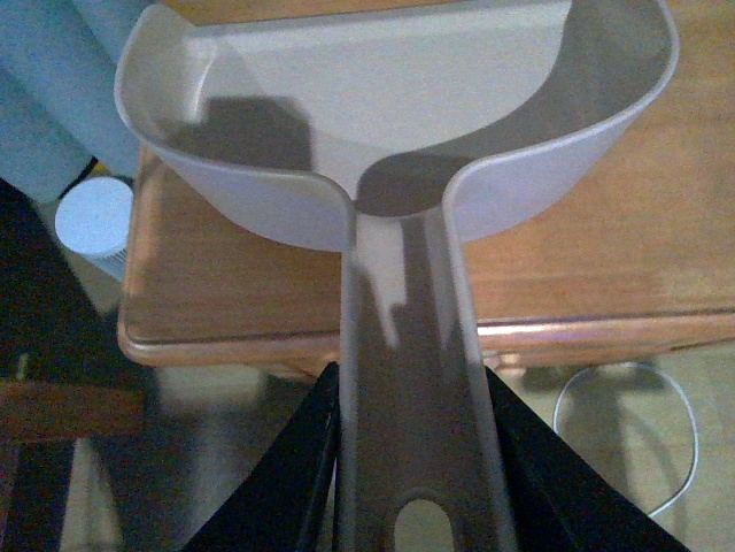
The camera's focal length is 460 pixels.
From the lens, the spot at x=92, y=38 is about 49.8 centimeters away.
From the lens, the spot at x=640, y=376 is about 67.7 centimeters away.
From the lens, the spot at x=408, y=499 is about 8.4 centimeters away.
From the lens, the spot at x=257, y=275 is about 22.9 centimeters away.
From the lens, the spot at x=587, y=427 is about 65.8 centimeters away.
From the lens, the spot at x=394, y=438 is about 9.2 centimeters away.
